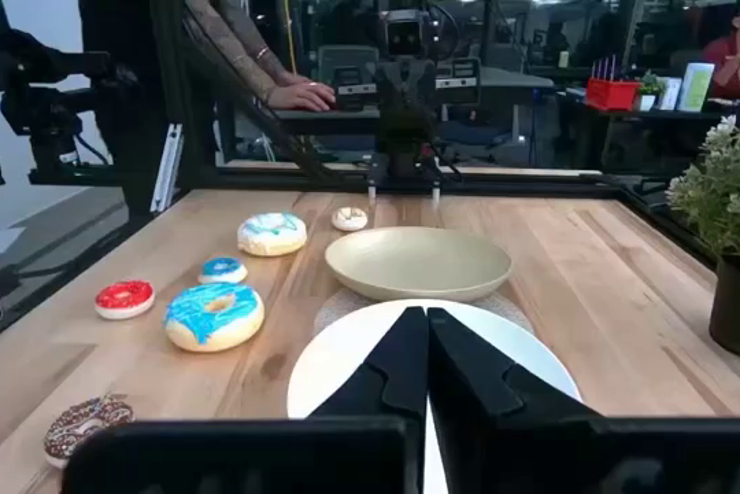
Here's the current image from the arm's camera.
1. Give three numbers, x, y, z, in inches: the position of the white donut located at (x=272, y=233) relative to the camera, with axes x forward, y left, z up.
(20.9, 5.4, 0.7)
